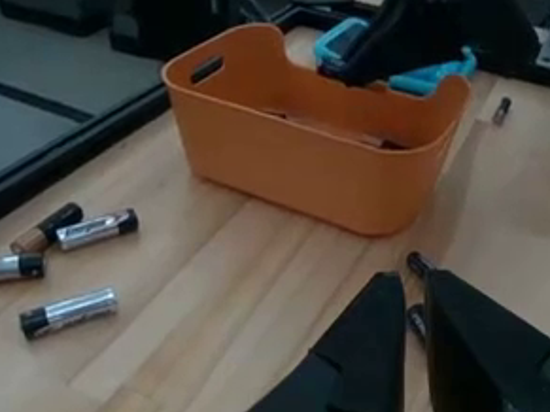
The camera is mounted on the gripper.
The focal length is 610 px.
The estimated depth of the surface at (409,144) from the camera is 494 mm.
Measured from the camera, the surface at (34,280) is 384 mm away.
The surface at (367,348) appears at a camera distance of 74 mm.
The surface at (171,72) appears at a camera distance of 444 mm.
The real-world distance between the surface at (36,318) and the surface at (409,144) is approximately 301 mm.
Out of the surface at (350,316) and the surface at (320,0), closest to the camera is the surface at (350,316).
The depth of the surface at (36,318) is 344 mm.
